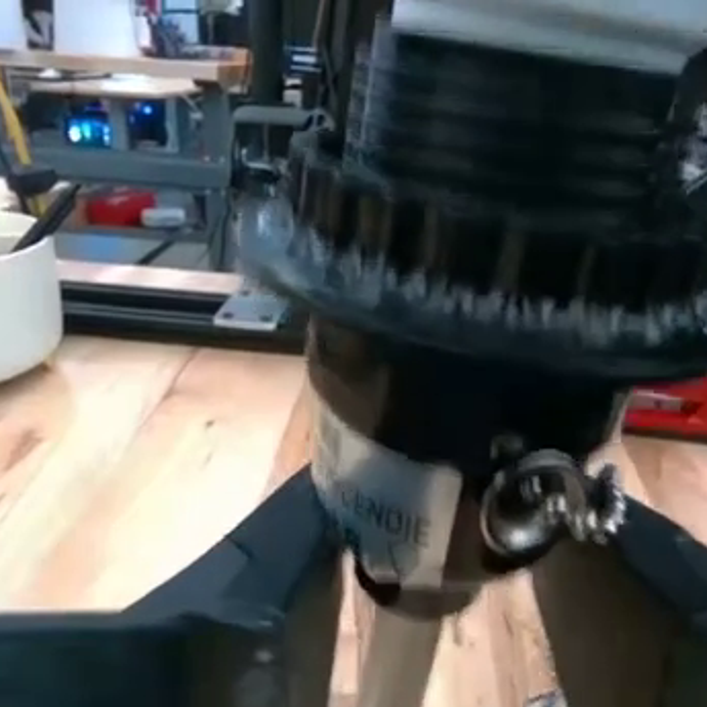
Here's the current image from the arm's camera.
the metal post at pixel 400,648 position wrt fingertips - Left: 7 mm, down: 13 mm, back: 22 mm.
